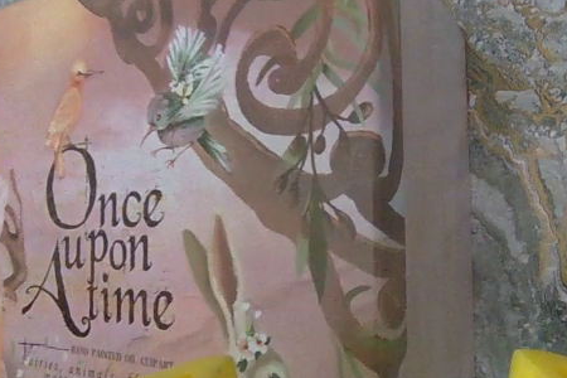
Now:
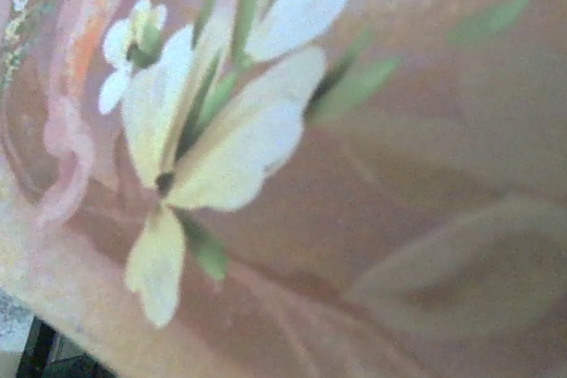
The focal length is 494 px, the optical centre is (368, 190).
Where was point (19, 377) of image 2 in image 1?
out of view
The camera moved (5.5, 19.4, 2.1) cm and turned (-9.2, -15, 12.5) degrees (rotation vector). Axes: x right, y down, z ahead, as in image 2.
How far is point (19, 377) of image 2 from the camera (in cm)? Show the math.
Same point in image 1: out of view, so can't triangulate
Depth by eye ~ 14.4 cm
